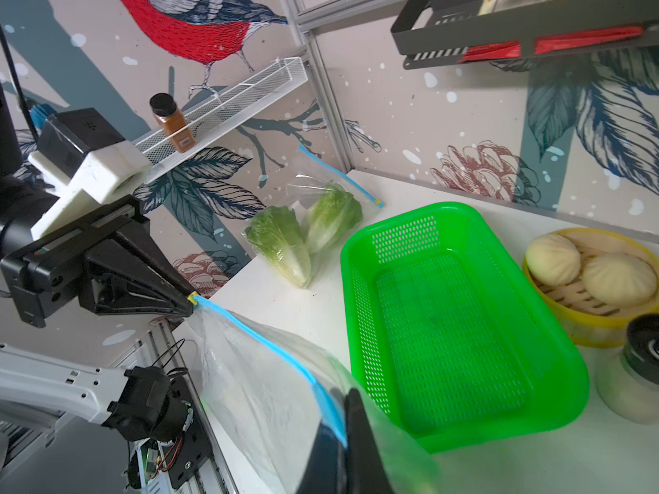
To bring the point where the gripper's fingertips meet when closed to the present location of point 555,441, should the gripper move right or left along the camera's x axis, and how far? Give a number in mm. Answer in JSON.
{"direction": "right", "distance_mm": 272}

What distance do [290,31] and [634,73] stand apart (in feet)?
2.387

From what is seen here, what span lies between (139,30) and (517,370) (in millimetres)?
895

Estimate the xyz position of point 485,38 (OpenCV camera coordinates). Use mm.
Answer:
(199, -248, 341)

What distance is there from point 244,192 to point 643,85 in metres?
0.837

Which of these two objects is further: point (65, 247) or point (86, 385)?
point (86, 385)

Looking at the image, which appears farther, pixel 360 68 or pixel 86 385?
pixel 360 68

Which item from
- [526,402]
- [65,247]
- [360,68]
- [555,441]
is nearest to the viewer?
[65,247]

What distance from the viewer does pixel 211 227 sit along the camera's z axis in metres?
0.794

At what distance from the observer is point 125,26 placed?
0.561 meters

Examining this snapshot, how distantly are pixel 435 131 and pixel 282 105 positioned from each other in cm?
43.6

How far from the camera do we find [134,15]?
1.852 ft

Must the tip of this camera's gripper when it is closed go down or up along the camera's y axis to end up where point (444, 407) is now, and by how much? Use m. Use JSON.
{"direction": "down", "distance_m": 0.169}

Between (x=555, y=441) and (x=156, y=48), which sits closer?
(x=555, y=441)

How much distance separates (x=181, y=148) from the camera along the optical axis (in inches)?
23.82

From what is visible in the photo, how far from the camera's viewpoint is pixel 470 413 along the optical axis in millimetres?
384

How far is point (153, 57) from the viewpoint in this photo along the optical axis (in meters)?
0.601

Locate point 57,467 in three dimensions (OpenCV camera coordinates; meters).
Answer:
(-0.550, 0.416, 0.591)

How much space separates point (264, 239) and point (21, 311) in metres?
0.429

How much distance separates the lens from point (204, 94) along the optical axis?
2.221ft

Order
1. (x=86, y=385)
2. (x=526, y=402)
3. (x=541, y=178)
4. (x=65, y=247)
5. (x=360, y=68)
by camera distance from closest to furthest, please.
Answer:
(x=65, y=247) → (x=526, y=402) → (x=86, y=385) → (x=541, y=178) → (x=360, y=68)

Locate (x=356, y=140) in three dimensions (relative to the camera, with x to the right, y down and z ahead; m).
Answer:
(0.091, -0.333, 0.920)

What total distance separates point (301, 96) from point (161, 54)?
0.361 m

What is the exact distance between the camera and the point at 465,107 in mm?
598

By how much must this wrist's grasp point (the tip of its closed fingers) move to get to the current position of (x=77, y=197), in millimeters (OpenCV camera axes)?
(-169, -80, 92)

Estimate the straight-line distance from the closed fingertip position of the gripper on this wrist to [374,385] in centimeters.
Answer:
35.3

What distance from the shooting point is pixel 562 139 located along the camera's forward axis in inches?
19.78
